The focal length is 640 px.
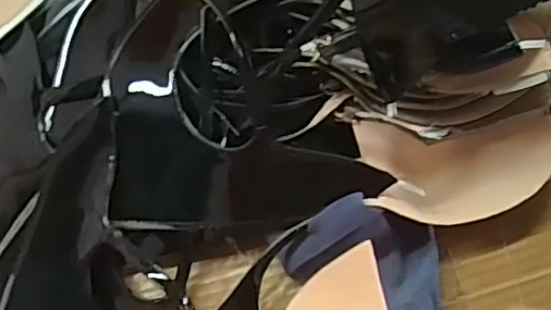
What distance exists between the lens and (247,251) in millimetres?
474

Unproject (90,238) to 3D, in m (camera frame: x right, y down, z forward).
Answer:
(-0.116, 0.054, 0.459)

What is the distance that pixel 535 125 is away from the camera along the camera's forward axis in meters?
0.433

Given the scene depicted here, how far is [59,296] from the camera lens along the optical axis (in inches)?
18.18

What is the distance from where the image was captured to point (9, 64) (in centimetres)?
53.1

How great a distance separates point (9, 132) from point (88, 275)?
13.0 centimetres

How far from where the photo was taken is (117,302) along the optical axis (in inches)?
18.41

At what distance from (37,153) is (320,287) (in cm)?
27.0

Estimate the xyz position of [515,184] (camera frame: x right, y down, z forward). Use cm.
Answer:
(16.6, 2.1, 41.9)

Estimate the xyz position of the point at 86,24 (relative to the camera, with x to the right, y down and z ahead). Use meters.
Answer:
(-0.132, -0.096, 0.502)

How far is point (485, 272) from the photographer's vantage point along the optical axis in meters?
0.431

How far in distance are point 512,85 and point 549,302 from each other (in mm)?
156

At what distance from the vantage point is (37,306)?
1.525 feet

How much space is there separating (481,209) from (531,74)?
0.333 ft

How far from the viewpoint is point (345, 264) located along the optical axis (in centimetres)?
32.5

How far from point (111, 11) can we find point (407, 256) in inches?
11.11

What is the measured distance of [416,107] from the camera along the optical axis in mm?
420
